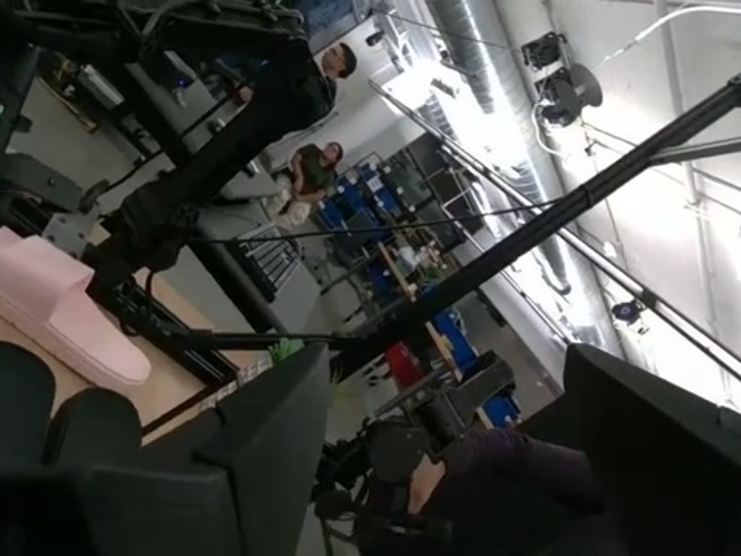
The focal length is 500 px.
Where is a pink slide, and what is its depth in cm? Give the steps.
Location: (23, 277)
Edge pixels: (37, 341), (90, 269)
Apparent size = √((90 − 37)² + (341 − 269)²) = 89 px
Real size ≈ 9.3 cm
Distance = focal length × real size ÷ apparent size = 500 × 9.3 ÷ 89 = 52.2 cm
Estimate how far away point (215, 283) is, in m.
1.02
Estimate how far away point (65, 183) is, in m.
0.34
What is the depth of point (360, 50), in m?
4.92
